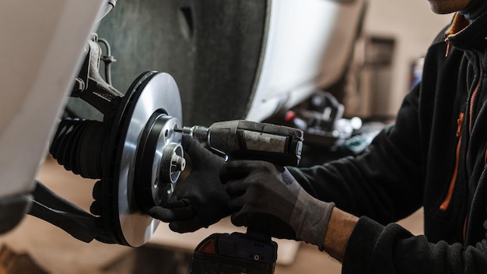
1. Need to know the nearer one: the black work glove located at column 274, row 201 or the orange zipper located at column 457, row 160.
The black work glove.
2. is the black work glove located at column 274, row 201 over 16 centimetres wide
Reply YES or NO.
NO.
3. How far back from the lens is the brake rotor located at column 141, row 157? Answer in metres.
About 1.215 metres.
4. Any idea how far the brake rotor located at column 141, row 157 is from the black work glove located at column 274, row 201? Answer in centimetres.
About 20.6 centimetres.
